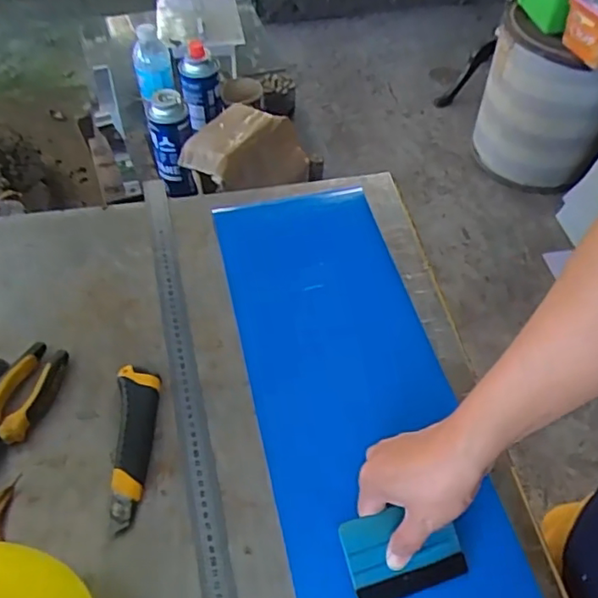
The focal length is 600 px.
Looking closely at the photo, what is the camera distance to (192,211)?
2.478ft

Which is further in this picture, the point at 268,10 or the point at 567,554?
the point at 268,10

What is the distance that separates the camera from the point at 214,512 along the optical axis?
0.537 metres

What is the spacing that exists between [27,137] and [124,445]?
5.291ft

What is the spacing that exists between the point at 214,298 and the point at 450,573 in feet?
1.208

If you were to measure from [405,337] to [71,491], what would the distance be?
37.6 centimetres

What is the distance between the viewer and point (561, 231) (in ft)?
5.596

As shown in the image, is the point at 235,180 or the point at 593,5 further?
the point at 593,5

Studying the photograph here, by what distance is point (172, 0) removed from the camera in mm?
1132

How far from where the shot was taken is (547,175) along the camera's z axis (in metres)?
1.801

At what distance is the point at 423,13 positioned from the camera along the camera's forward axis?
2.454m

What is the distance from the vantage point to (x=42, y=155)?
74.69 inches

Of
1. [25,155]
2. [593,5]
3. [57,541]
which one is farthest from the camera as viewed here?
[25,155]

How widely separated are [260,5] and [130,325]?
2.065 metres

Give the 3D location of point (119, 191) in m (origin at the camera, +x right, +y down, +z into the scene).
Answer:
(-0.299, -0.179, 0.996)

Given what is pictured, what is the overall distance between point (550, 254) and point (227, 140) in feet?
3.743

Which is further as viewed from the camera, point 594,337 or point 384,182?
point 384,182

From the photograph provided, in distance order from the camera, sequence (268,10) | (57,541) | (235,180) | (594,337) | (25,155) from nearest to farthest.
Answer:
(594,337) → (57,541) → (235,180) → (25,155) → (268,10)

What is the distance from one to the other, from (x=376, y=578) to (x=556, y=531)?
0.946 ft

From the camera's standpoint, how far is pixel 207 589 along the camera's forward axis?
19.66 inches

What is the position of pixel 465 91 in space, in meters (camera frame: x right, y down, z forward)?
(0.573, -0.716, 2.064)

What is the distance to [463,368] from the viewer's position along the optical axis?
62.7 centimetres

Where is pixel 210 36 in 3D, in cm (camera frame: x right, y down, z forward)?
(-16.8, -49.6, 113.5)
